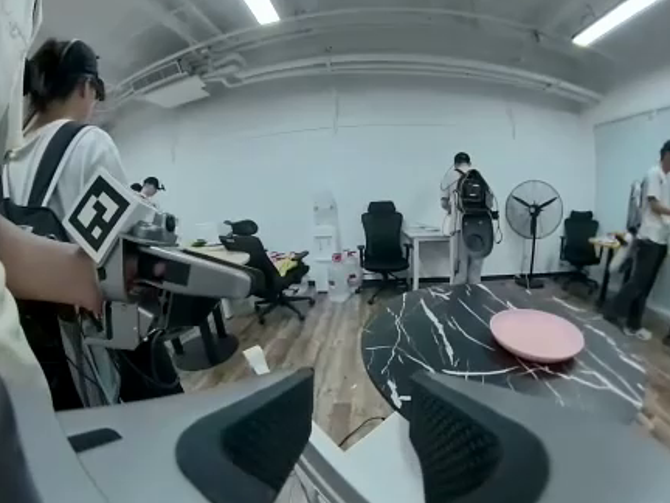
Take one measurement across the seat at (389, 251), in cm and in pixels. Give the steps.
Physical size ≈ 60.0 cm
Edges: (361, 254), (410, 249)
Size in the image = sqrt((410 - 361)^2 + (254 - 249)^2) = 49 px
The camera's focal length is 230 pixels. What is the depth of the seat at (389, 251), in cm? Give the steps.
Depth = focal length * physical size / size in the image = 230 * 60.0 / 49 = 281.6 cm
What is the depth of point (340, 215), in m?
2.95
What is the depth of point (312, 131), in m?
2.76
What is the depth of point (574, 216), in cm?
262.0
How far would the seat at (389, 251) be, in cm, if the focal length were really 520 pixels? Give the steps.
Depth = focal length * physical size / size in the image = 520 * 60.0 / 49 = 636.7 cm
